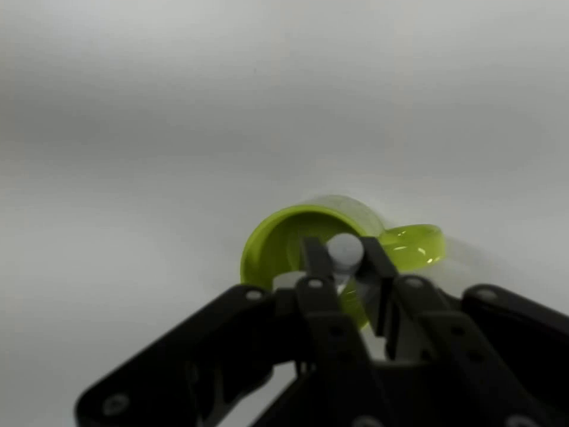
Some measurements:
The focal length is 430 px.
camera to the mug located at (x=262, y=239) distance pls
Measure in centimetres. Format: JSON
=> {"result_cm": 26.9}
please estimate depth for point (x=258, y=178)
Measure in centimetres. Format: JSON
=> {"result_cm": 36.0}
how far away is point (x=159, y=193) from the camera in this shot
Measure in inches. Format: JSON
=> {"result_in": 15.3}
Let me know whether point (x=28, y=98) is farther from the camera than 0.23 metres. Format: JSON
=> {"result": true}
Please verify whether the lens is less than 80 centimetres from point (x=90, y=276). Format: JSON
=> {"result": true}
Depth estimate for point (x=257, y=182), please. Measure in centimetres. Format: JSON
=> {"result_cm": 36.1}
